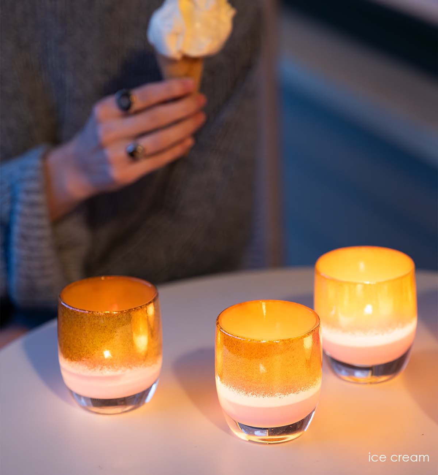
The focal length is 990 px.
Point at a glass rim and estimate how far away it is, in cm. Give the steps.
Pixel: (269, 340)
Edge pixels: (216, 323), (320, 321)
Size in the image = √((320 − 216)² + (323 − 321)²) = 104 px
Real size ≈ 6.5 cm
Distance = focal length × real size ÷ size in the image = 990 × 6.5 ÷ 104 = 61.9 cm
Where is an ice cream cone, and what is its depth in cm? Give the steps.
Pixel: (181, 68)
Edge pixels: (158, 63), (202, 72)
Size in the image = √((202 − 158)² + (72 − 63)²) = 45 px
Real size ≈ 3.9 cm
Distance = focal length × real size ÷ size in the image = 990 × 3.9 ÷ 45 = 85.8 cm
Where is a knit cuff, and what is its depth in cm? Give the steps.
Pixel: (30, 234)
Edge pixels: (23, 155), (36, 306)
Size in the image = √((36 − 23)² + (306 − 155)²) = 152 px
Real size ≈ 14.0 cm
Distance = focal length × real size ÷ size in the image = 990 × 14.0 ÷ 152 = 91.2 cm
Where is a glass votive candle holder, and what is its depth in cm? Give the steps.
Pixel: (267, 368)
Edge pixels: (267, 300), (269, 443)
Size in the image = √((269 − 267)² + (443 − 300)²) = 143 px
Real size ≈ 9.0 cm
Distance = focal length × real size ÷ size in the image = 990 × 9.0 ÷ 143 = 62.3 cm
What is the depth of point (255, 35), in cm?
105.8
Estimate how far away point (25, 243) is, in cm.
91.7
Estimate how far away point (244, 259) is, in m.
1.178
